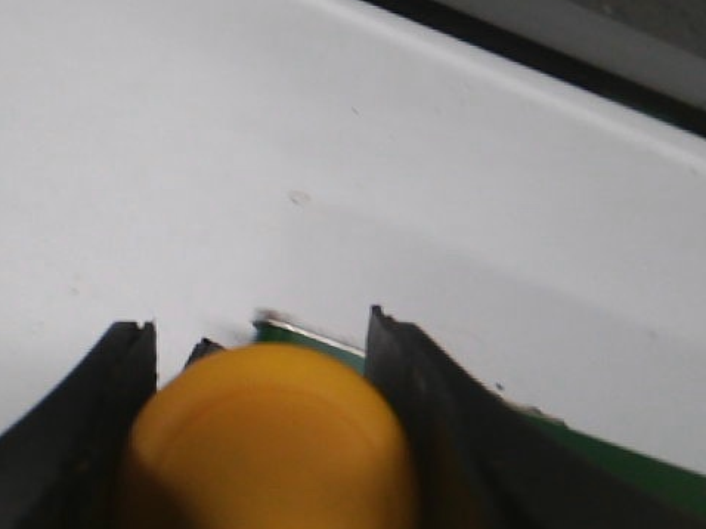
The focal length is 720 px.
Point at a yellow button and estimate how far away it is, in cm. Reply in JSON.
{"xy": [268, 473], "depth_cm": 9.2}
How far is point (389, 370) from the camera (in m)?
0.118
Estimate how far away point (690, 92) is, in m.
0.369
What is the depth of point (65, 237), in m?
0.309
